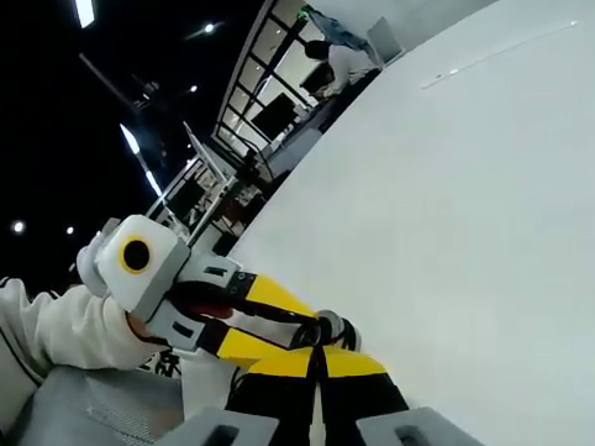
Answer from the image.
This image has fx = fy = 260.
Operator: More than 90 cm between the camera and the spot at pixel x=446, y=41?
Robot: no
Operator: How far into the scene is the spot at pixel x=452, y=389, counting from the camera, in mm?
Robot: 71 mm
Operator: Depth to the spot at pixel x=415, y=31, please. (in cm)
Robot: 154.6 cm
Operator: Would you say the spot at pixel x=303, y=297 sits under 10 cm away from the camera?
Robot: no
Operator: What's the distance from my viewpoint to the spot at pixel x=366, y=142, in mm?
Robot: 383 mm
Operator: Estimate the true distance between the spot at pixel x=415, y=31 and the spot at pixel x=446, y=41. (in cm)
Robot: 163.4 cm
